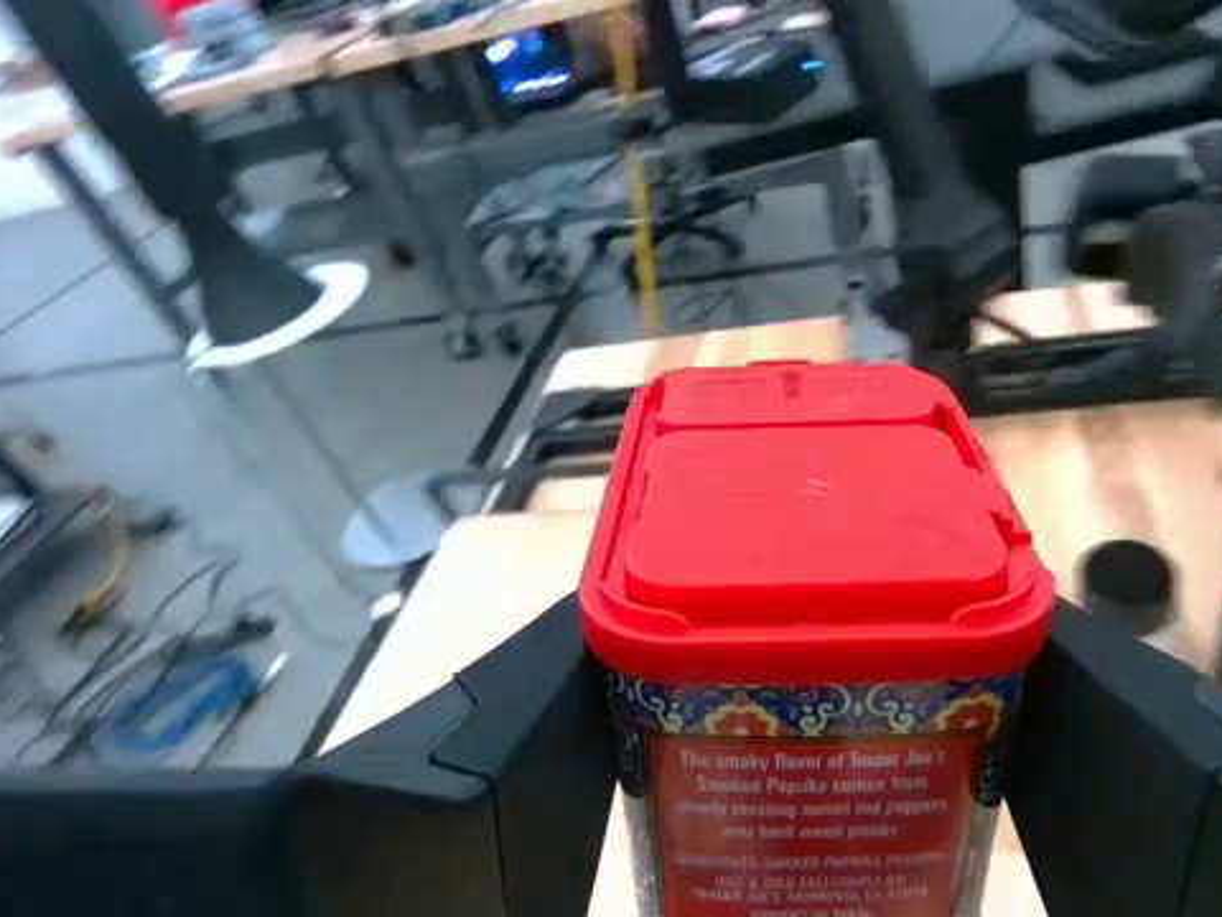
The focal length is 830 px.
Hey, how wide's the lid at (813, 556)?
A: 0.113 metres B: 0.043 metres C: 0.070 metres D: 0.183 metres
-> B: 0.043 metres
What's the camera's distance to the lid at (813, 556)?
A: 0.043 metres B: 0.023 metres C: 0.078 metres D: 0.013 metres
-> C: 0.078 metres
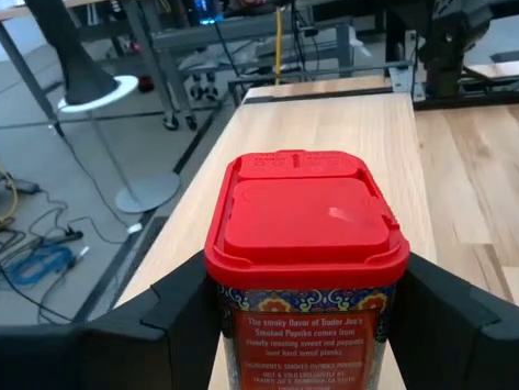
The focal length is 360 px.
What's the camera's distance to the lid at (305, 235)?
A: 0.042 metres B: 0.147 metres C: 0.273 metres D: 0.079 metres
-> D: 0.079 metres
